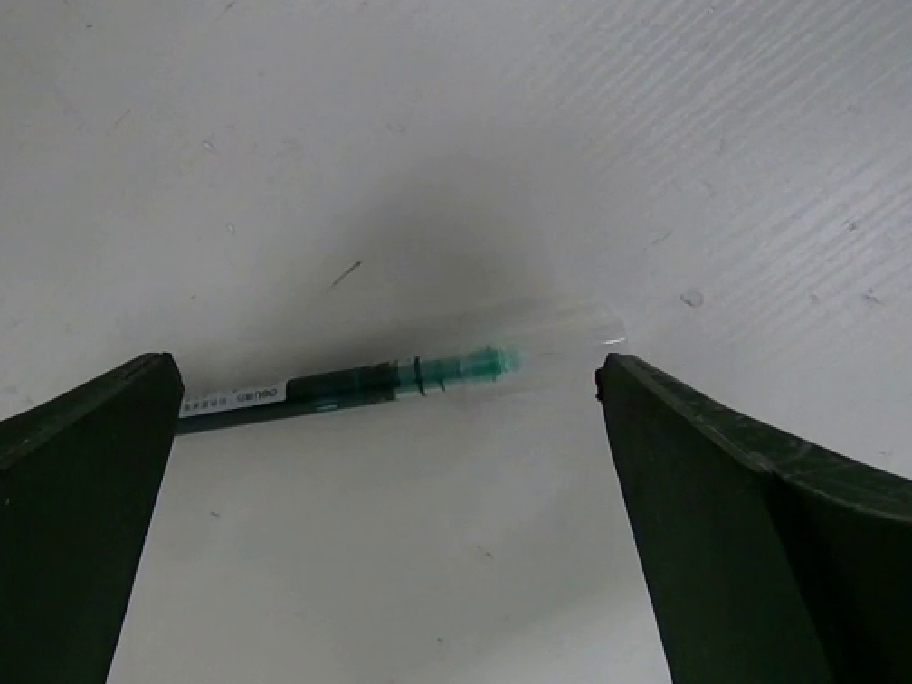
Operator: How far left or right of the fingertips is the dark green pen? [millimeters] Tell me briefly.
Robot: Something like 6 mm to the right.
Operator: Report the distance the dark green pen lies ahead of the fingertips along the gripper's heading. [millimeters] Answer in a sentence.
Robot: The dark green pen is 11 mm ahead.
